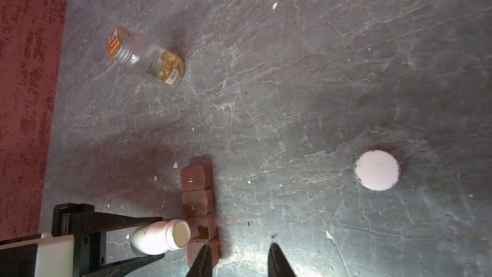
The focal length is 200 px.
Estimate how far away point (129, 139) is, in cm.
37.1
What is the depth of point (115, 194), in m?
0.38
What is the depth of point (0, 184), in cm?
52.8
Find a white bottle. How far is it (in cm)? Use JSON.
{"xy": [164, 236], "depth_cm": 21.7}
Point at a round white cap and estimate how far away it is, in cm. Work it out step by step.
Location: (377, 169)
Edge pixels: (377, 150), (377, 190)
Apparent span = 190 - 150 = 40 px
Actual span ≈ 3.2 cm
Depth = focal length · actual span / apparent span = 200 · 3.2 / 40 = 16.0 cm
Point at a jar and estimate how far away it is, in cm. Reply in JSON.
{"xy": [146, 59], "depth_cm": 26.1}
